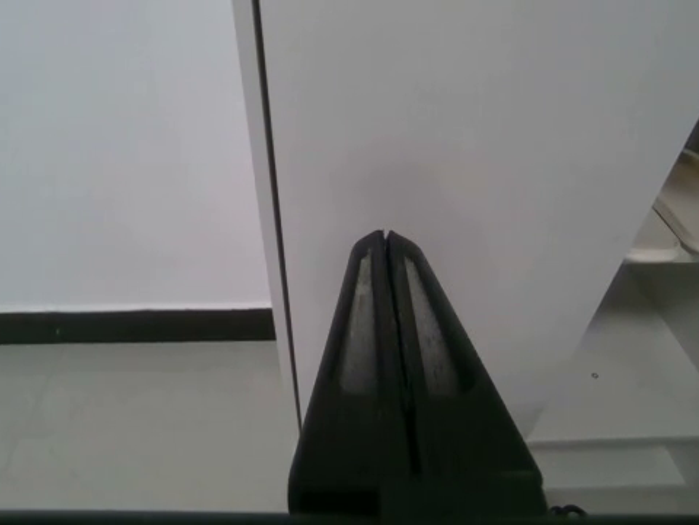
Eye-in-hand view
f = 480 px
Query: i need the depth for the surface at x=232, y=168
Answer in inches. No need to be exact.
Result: Depth: 20 inches.
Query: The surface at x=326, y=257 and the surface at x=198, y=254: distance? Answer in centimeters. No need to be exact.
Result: The distance is about 37 centimeters.
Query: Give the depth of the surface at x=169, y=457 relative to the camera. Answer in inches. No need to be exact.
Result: I'd estimate 23 inches.
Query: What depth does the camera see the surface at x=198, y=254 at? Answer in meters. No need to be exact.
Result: Close to 0.60 meters.
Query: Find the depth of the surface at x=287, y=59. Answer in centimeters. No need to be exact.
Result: Maybe 20 centimeters.
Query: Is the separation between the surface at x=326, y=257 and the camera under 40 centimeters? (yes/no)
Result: Yes
